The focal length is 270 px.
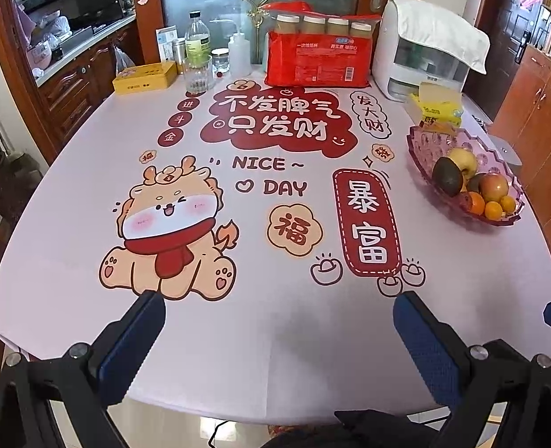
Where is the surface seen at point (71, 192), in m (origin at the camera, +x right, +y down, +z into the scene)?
(-0.405, -0.058, 0.427)

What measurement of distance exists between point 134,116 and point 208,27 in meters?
0.342

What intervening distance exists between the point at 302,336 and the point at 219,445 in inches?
34.06

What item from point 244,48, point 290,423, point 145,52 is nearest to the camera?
point 290,423

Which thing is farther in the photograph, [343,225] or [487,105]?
[487,105]

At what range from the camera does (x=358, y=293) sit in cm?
34.2

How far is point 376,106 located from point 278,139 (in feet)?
1.014

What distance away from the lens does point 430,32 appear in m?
0.452

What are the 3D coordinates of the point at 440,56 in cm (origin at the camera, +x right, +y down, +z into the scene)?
(42.7, -43.0, 51.1)

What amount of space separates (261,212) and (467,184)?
1.333 feet

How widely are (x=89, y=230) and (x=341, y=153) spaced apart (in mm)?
480

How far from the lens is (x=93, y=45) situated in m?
1.184

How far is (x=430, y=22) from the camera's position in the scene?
44.1 centimetres

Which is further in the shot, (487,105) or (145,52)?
(487,105)

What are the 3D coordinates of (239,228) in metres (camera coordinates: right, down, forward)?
(-0.053, 0.007, 0.396)

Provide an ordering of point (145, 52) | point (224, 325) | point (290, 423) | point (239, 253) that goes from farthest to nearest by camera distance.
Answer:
point (145, 52)
point (239, 253)
point (224, 325)
point (290, 423)

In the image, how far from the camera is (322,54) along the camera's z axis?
58.1 cm

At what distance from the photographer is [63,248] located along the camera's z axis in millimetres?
356

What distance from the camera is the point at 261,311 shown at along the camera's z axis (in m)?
0.326

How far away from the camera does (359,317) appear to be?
1.059 feet

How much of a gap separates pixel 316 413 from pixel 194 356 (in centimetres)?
15.8

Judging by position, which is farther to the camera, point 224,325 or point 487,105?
point 487,105

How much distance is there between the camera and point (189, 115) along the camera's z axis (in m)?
0.568
